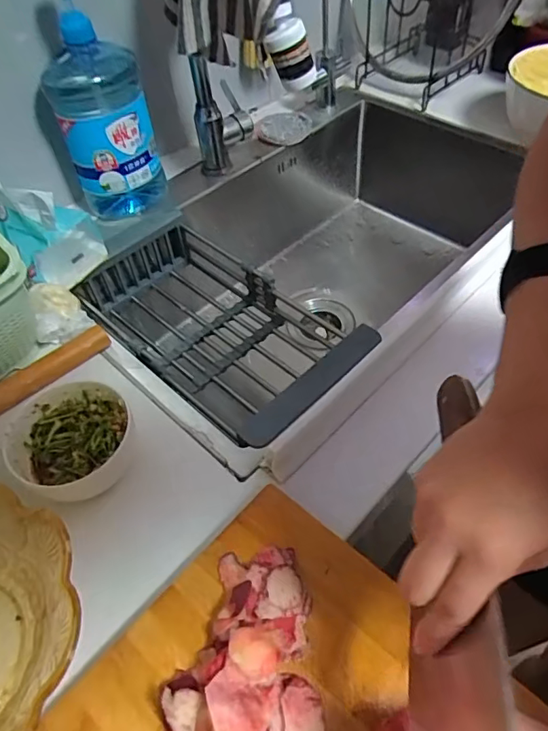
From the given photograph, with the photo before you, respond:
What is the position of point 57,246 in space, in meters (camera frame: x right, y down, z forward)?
(-0.246, -0.135, 0.594)

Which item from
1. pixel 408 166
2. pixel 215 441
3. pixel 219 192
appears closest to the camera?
pixel 215 441

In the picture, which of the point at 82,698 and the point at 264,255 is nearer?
the point at 82,698

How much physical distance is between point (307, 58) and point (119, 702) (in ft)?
1.939

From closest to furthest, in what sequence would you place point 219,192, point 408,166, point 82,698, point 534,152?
point 534,152
point 82,698
point 219,192
point 408,166

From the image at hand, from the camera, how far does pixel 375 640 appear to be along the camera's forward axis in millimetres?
360

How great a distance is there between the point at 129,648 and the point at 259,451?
18.7cm

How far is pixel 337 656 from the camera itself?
35.6 cm

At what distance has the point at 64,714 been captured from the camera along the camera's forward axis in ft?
1.130

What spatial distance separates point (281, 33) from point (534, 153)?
32.3 centimetres

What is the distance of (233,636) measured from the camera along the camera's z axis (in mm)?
342

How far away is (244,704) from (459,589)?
0.166 m

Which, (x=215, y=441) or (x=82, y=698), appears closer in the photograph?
(x=82, y=698)

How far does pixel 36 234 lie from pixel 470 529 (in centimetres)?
55.5

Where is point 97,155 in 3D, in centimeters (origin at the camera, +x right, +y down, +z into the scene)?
(-21.5, -25.7, 63.5)

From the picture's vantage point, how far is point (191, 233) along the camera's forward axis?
0.731 m

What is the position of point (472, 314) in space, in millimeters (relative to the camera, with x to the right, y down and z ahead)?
(224, -57, 574)

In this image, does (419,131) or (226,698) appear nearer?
(226,698)

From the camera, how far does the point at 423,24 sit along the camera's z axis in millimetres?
905

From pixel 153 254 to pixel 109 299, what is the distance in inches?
3.46

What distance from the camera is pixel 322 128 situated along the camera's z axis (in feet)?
2.849

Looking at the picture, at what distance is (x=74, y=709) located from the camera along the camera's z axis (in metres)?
0.345

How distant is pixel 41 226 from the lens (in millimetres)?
588
